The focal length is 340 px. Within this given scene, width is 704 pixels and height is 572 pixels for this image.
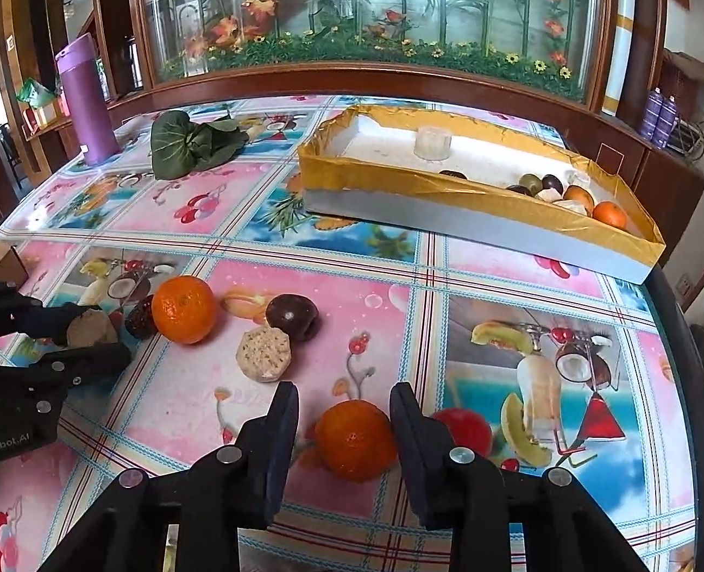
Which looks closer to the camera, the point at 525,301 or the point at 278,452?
the point at 278,452

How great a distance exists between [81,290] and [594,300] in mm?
373

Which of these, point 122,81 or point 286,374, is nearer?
point 286,374

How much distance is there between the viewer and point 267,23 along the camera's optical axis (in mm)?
934

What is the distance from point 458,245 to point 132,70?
1744mm

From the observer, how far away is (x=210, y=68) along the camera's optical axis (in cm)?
105.3

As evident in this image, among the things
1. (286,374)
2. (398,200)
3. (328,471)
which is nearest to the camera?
(328,471)

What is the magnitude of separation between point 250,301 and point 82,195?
13.25 inches

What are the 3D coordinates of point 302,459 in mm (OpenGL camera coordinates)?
(-20, -72, -124)

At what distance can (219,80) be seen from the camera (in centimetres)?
104.1

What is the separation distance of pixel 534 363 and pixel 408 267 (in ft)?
0.312

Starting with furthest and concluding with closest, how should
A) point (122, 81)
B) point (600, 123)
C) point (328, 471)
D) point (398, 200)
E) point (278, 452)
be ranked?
point (122, 81) → point (600, 123) → point (398, 200) → point (328, 471) → point (278, 452)

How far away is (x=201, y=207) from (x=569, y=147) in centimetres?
46.9

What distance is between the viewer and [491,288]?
193mm

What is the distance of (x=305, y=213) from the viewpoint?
0.813 ft

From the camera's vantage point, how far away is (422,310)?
0.180 metres

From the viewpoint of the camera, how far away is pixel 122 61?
1021 mm

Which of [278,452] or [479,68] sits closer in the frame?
[278,452]

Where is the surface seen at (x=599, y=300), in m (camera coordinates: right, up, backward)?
(0.175, -0.008, -0.187)

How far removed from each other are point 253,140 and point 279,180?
12.8 cm

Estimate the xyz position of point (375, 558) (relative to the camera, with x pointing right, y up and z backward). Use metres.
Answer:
(0.010, -0.101, -0.094)

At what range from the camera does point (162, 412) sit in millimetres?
134

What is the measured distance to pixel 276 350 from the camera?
0.455ft
